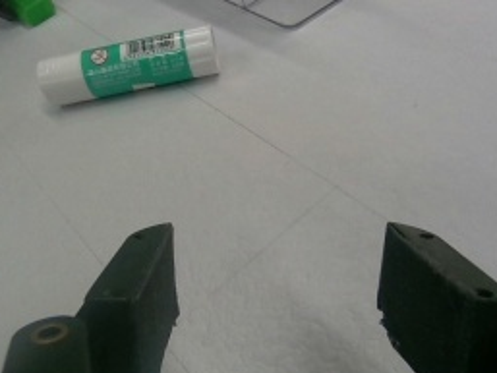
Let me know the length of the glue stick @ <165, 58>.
96 mm
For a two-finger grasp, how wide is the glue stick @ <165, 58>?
23 mm
